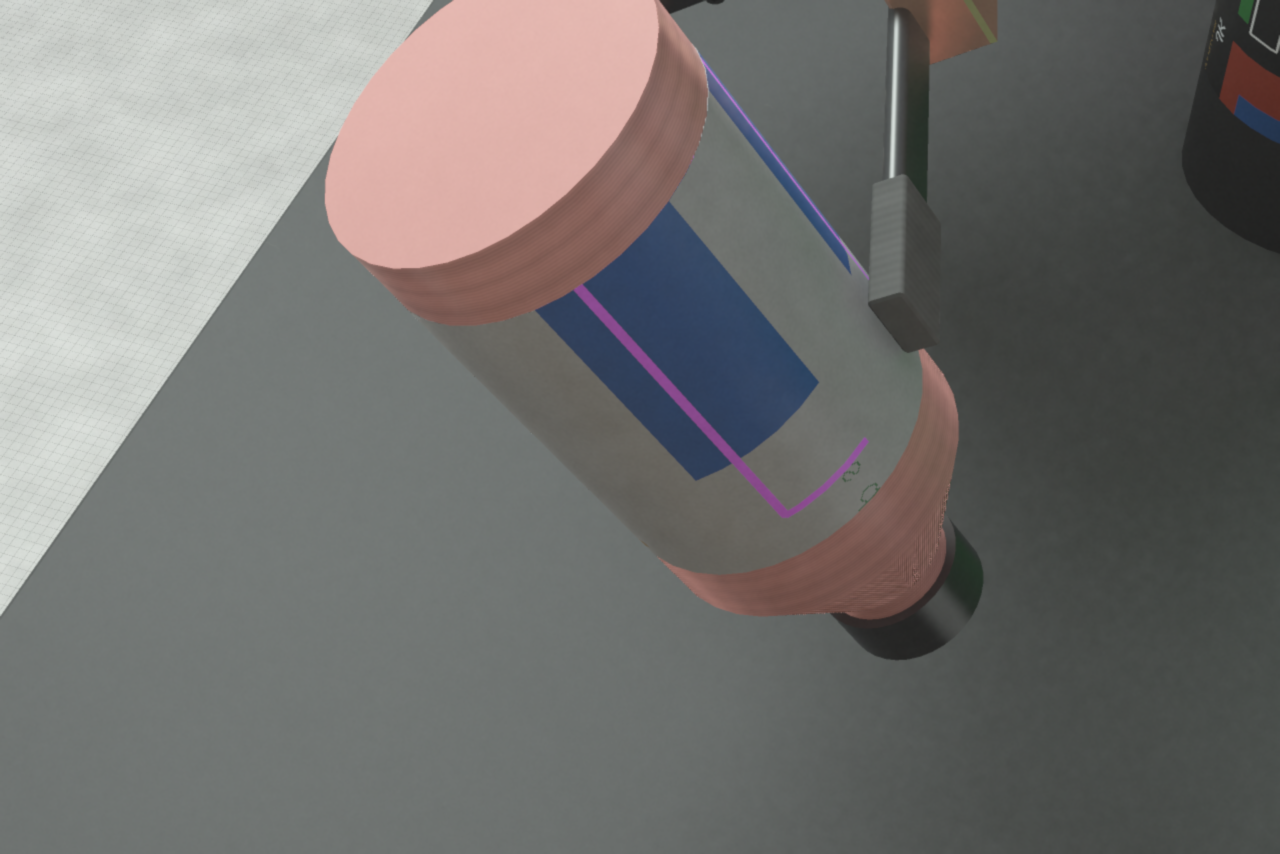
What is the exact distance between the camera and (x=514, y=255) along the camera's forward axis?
334mm

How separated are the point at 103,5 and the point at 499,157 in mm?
1785

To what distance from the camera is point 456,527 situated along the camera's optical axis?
626 mm

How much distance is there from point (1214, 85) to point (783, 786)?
0.270 metres

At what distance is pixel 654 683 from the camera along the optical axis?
0.590 metres

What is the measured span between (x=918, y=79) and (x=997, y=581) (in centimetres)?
22.4

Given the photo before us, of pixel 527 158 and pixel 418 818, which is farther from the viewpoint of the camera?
pixel 418 818

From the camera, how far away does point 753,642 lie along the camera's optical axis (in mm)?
599

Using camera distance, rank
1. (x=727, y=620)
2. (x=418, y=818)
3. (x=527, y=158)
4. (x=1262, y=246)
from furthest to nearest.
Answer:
(x=1262, y=246) > (x=727, y=620) > (x=418, y=818) > (x=527, y=158)

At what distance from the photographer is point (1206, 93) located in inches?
27.59

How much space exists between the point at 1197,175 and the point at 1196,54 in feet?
0.240

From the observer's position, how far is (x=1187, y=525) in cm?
62.7

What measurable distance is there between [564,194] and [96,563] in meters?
0.326

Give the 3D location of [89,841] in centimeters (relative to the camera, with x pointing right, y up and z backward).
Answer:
(-13.5, -10.1, -55.6)

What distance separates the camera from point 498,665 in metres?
0.593

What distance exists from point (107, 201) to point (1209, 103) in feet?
4.294

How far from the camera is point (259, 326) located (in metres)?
0.680

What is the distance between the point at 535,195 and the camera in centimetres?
33.3

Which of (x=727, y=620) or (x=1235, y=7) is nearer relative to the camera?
(x=727, y=620)

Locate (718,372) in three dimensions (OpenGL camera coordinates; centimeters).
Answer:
(1.2, 0.9, -36.0)

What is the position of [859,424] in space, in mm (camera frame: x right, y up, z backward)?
(37, 0, -382)

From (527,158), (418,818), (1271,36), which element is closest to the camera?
(527,158)
